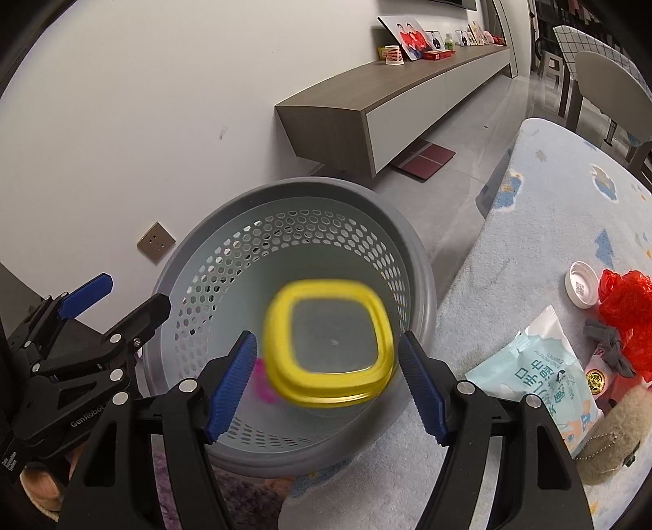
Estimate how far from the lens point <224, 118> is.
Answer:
It's about 52.6 cm away.
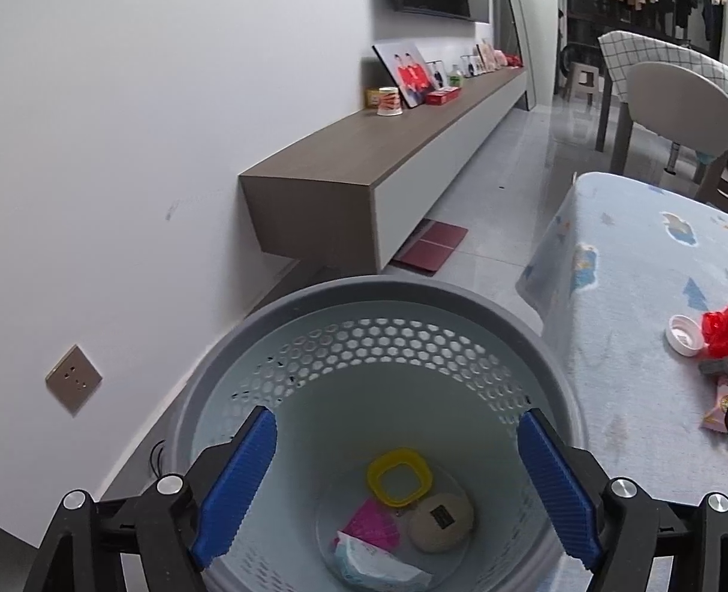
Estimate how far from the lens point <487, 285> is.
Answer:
It's about 96.4 cm away.
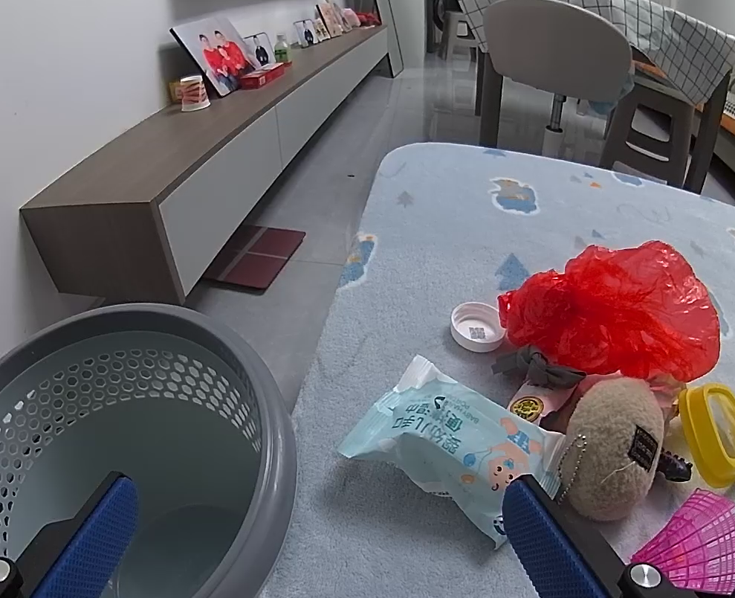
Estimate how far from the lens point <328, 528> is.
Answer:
It's about 20.6 cm away.
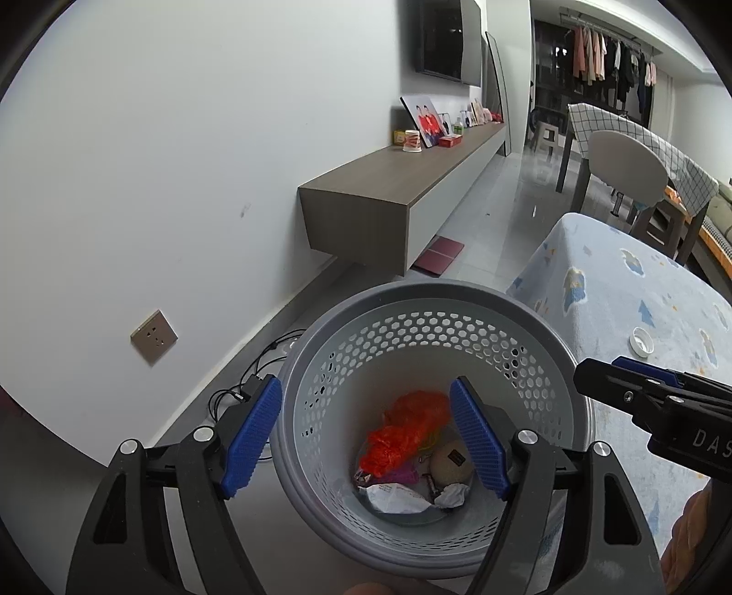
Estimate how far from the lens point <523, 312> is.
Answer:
It's about 24.3 cm away.
